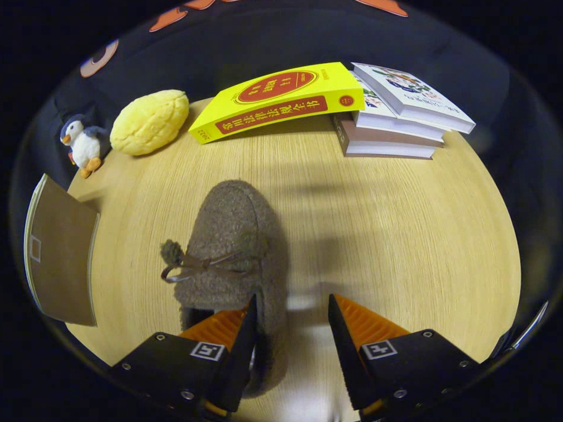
Input: So how far away from us is the table at [385, 236] in this picture? Give it in metres.
Output: 0.185 m
Input: Give an estimate of the distance between the spot at [208, 304] and the small square white-bordered marker at [379, 349]. Give it in metres.
Output: 0.118 m
Input: Checking: how far is the brown shoe at [230, 248] from the table at [385, 236]? Give it in metres.
Output: 0.154 m
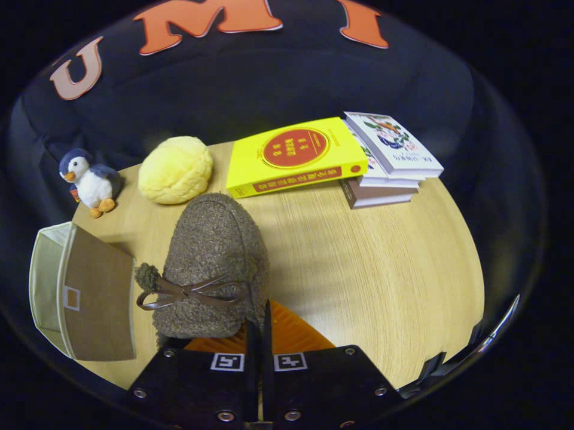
Input: So how far away from us is the yellow book at [295, 156] in this picture? Give it in metres.
Output: 0.351 m
Input: Give an estimate of the distance between the yellow bun-shaped plush at [175, 169] and the yellow book at [295, 156]. Give it in metres.
Output: 0.224 m
Input: Checking: how far is the spot at [208, 101] from the spot at [219, 280]? Give it in metres.
Output: 0.554 m
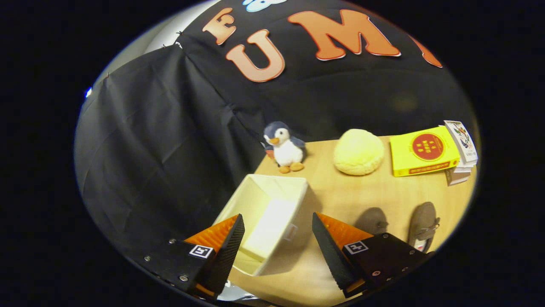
Input: So how far away from us is the table at [362, 192] in this picture? Give it in metres.
Output: 0.361 m
Input: Give an estimate of the distance between the spot at [361, 205] and the round yellow cushion at [358, 152]. Give it in metres.
Output: 0.176 m
Input: Checking: how far is the plush penguin at [285, 147] from the table at [362, 192]? Give it in metres.
Output: 0.335 m
